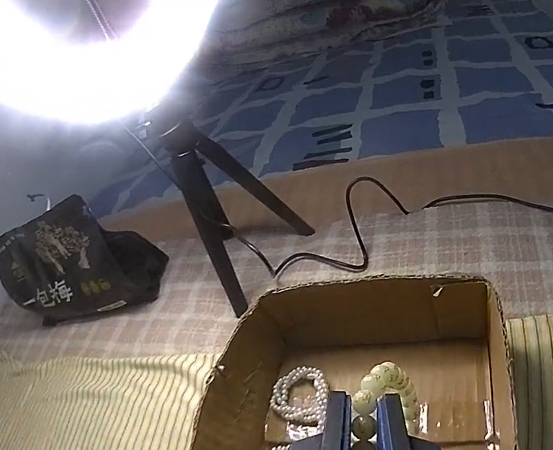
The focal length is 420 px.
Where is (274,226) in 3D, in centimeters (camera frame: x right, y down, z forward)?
(-0.3, 0.1, 47.2)

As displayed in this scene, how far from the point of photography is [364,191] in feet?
1.480

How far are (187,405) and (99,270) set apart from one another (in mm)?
197

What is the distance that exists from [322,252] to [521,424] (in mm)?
243

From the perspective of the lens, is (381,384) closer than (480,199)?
Yes

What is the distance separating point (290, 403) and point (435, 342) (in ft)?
0.365

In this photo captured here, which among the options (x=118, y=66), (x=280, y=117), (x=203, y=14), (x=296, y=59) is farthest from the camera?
(x=296, y=59)

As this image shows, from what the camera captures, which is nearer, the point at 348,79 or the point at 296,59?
the point at 348,79

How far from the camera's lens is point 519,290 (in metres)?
0.277

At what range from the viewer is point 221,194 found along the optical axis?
580 millimetres

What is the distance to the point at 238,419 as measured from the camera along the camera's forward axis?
25.9cm

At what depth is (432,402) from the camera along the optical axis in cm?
23.7

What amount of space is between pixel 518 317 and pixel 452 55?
25.23 inches

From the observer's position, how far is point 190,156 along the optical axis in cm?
36.5

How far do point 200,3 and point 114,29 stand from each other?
78 millimetres

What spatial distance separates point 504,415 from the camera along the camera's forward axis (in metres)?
0.177

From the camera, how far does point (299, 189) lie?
50.8cm

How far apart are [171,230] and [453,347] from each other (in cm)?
41.1

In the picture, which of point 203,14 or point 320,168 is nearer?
point 203,14

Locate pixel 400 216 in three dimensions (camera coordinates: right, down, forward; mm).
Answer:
(119, -10, 397)

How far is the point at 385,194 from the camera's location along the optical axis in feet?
1.417

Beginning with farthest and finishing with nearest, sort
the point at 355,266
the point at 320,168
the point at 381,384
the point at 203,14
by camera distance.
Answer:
the point at 320,168 → the point at 355,266 → the point at 203,14 → the point at 381,384

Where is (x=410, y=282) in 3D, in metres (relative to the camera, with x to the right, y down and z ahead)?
(0.083, 0.035, 0.250)
